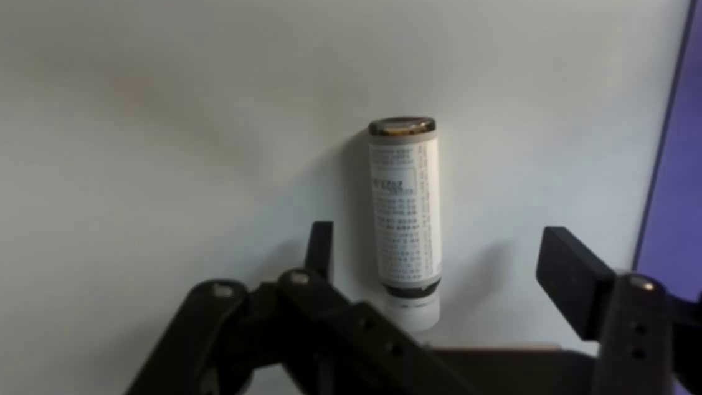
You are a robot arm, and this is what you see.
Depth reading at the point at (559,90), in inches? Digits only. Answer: 6.5
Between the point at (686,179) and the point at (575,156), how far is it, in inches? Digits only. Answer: 1.7
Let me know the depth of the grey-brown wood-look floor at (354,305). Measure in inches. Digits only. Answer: not in this picture
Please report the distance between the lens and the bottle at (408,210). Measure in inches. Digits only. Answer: 6.0
